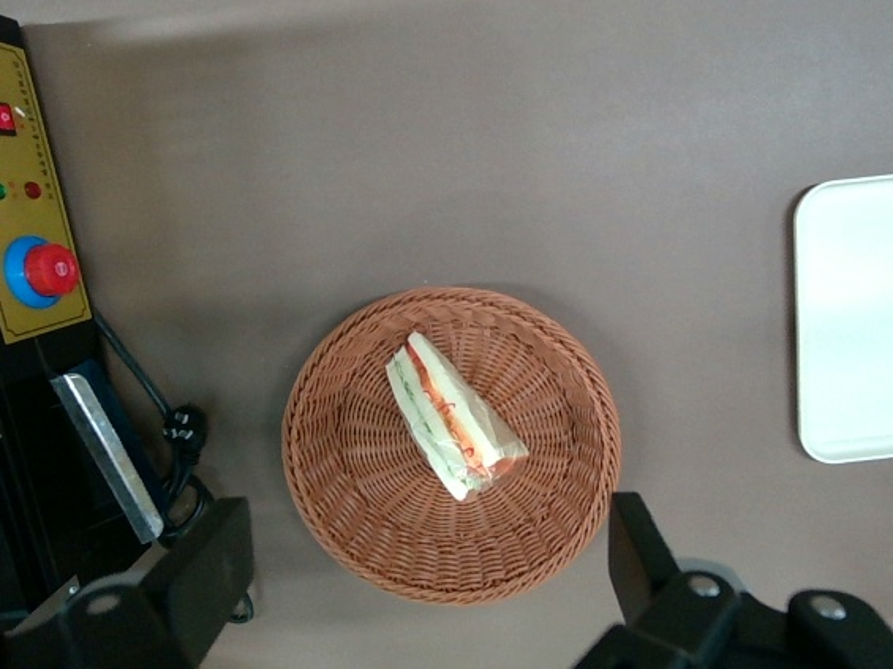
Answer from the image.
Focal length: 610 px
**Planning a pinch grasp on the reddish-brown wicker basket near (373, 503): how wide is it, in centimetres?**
28.6 cm.

